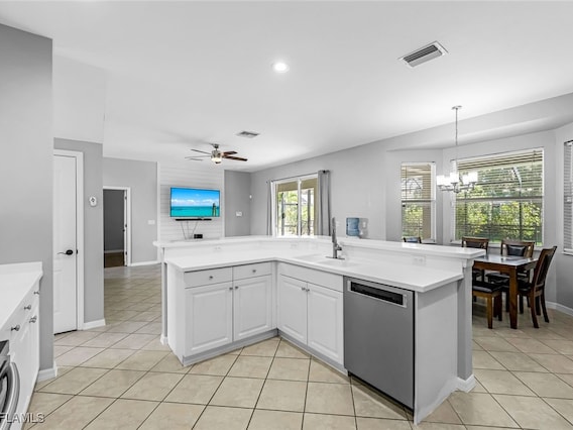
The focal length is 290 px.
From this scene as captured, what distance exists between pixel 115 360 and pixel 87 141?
8.17 feet

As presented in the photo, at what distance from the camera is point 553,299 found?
4.15 meters

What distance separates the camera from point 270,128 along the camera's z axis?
15.5 feet

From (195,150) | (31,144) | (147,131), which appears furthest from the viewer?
(195,150)

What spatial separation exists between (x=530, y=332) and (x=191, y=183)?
7.90 meters

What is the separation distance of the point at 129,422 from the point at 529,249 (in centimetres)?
521

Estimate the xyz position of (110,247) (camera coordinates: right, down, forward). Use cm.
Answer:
(-600, 112, 1029)

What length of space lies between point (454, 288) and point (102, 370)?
303 cm

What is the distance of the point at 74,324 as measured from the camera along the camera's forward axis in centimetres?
352

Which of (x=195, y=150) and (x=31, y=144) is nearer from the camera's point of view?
(x=31, y=144)

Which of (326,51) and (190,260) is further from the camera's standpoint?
(190,260)

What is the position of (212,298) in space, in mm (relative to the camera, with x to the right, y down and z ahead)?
(-685, 776, 2766)

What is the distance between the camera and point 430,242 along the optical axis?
5.45m

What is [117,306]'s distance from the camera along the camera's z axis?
4.47 metres

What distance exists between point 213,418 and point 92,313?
245 cm

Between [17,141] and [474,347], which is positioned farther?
[474,347]

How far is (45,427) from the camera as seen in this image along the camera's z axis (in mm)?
1936

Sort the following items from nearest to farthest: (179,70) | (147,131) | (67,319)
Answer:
1. (179,70)
2. (67,319)
3. (147,131)

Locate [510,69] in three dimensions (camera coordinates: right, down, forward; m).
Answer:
(2.14, -1.39, 2.71)

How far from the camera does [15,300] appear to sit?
1.69 m

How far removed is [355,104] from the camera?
3654 mm

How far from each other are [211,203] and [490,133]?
6.88m

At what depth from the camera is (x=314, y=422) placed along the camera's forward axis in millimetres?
1928
